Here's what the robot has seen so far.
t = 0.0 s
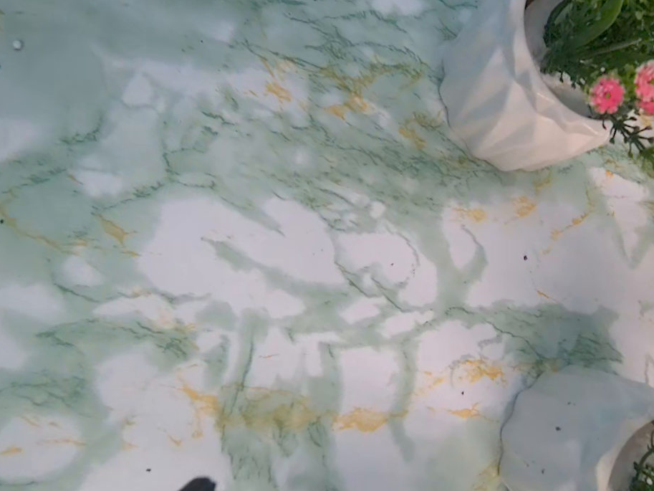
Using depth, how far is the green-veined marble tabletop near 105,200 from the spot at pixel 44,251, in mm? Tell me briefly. Looks like 30 mm.
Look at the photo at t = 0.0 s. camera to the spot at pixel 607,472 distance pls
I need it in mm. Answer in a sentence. Its depth is about 181 mm.
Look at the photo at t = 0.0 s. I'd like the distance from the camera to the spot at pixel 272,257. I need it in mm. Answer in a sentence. I'd say 250 mm.
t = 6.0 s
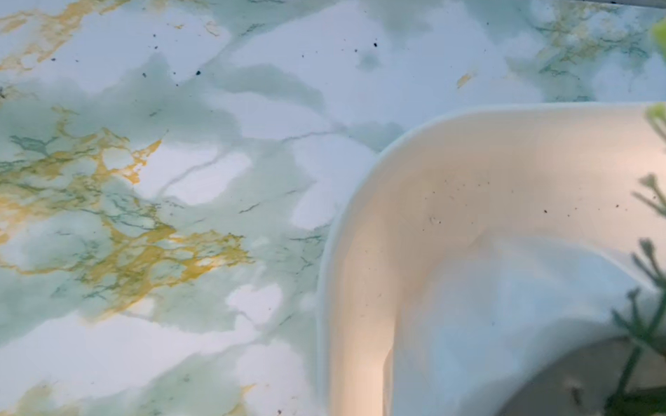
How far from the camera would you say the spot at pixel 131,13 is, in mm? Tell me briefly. Roughly 206 mm.
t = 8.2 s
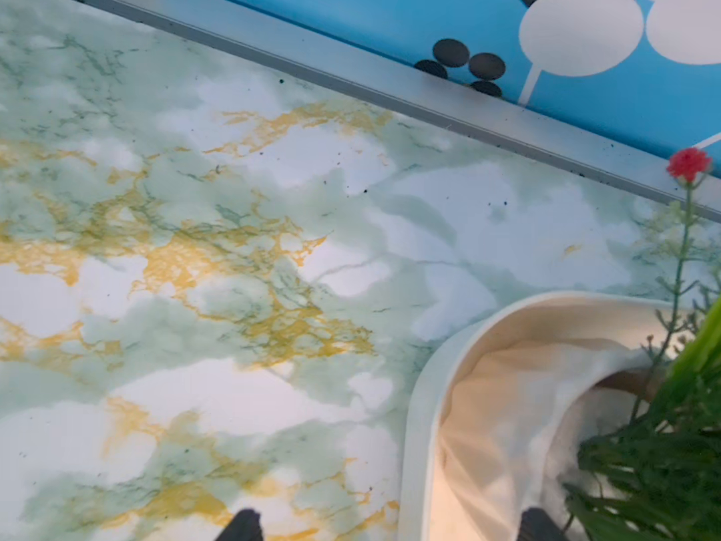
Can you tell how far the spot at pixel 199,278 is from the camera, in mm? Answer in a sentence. I'd say 208 mm.
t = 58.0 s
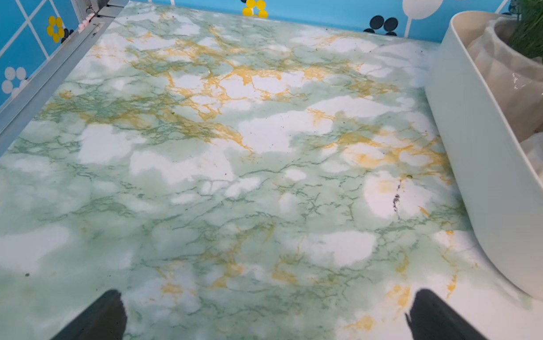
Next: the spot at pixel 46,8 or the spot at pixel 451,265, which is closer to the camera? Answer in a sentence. Pretty sure it's the spot at pixel 451,265.
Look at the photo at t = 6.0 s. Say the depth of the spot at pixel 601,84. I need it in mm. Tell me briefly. Around 198 mm.
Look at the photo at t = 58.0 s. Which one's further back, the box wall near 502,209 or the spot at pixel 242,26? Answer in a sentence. The spot at pixel 242,26 is farther.
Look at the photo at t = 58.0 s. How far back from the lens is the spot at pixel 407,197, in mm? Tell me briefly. About 255 mm from the camera.
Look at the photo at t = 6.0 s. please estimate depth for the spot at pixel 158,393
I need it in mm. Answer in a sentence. Its depth is about 194 mm.
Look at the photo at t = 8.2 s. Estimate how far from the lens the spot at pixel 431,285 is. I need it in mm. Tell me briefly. Roughly 219 mm from the viewpoint.
